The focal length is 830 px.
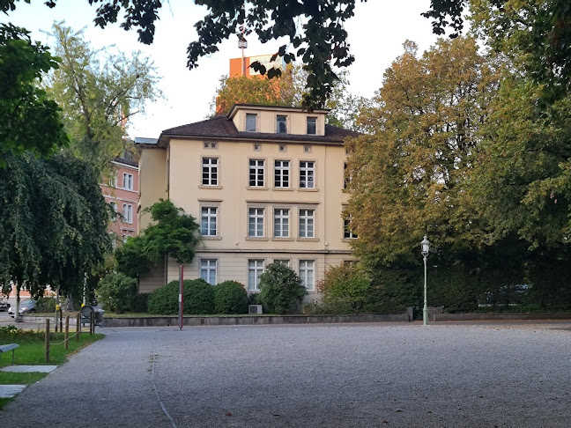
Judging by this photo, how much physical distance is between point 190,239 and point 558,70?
3710 centimetres

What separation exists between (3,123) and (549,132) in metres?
21.4

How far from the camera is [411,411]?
1022cm

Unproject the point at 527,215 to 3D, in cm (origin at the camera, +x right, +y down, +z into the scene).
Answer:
(858, 5, 2959)

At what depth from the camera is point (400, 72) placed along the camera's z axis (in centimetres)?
4275

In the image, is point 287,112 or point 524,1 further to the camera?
point 287,112

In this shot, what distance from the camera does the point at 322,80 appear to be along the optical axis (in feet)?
34.0

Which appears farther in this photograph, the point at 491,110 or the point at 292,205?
the point at 292,205

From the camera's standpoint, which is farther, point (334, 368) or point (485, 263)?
point (485, 263)

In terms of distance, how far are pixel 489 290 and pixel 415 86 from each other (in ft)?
37.7

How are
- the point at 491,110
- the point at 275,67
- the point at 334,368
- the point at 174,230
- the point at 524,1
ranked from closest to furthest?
the point at 275,67 → the point at 334,368 → the point at 524,1 → the point at 491,110 → the point at 174,230

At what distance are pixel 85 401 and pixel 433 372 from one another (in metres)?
6.50

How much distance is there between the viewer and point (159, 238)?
4628 centimetres

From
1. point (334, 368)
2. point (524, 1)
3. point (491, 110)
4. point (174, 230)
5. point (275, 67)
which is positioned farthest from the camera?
point (174, 230)

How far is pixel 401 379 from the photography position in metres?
14.0

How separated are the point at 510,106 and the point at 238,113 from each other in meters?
23.9

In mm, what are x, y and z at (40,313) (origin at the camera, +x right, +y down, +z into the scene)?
(-14417, 5875, 49000)

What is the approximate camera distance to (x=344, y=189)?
47906 millimetres

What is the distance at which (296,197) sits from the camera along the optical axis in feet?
165

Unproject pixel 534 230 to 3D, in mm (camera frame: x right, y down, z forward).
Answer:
(9107, 596, 30516)

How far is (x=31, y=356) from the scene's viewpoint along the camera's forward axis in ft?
63.0

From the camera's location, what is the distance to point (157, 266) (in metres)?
49.4

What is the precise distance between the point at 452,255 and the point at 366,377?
99.4ft
